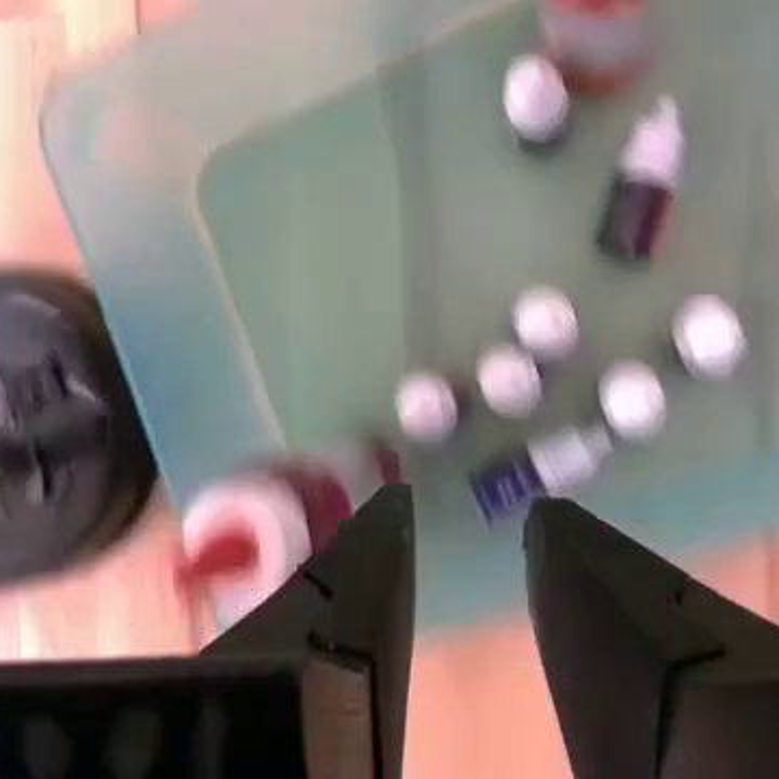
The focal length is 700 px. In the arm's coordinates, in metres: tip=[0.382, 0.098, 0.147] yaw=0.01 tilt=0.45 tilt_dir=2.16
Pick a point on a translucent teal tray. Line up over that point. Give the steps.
Translucent teal tray: at (323, 241)
Going straight down, the gripper lands at: (545, 463)
Error right in the image ≈ -0.077 m
Error up in the image ≈ 0.079 m
Image right, in the arm's axes = (cos(yaw), sin(yaw)) = (cos(0.01), sin(0.01)) = (1.000, 0.010)
Image up, in the arm's axes = (-sin(yaw), cos(yaw)) = (-0.010, 1.000)
Move = error right · image right + error up · image up = -0.077 · (1.000, 0.010) + 0.079 · (-0.010, 1.000) = (-0.078, 0.078) m
New position = tip + move = (0.382, 0.098) + (-0.078, 0.078) = (0.304, 0.176) m
Length of the move = √((-0.078)² + 0.078²) = 0.110 m
Lined up before the move (within 0.02 m)? 0.110 ≥ 0.02, so no
